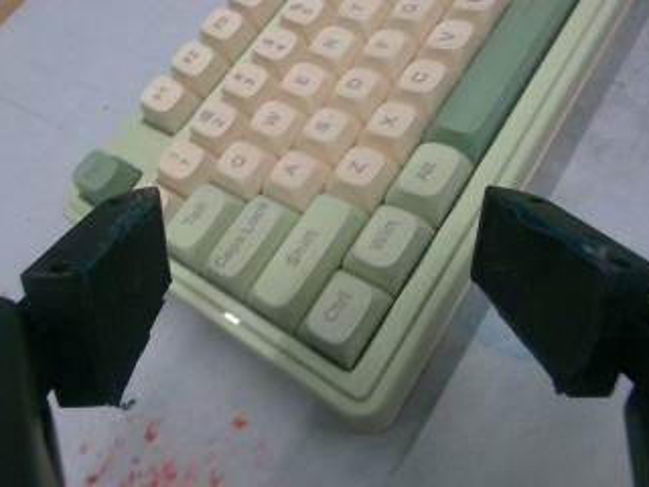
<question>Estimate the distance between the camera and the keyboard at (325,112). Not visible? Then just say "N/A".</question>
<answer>approximately 14.6 centimetres</answer>
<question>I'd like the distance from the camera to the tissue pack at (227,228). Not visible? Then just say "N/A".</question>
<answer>N/A</answer>
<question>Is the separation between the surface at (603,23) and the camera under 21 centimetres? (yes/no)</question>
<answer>yes</answer>
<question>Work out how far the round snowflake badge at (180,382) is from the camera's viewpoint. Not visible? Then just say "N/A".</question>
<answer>N/A</answer>
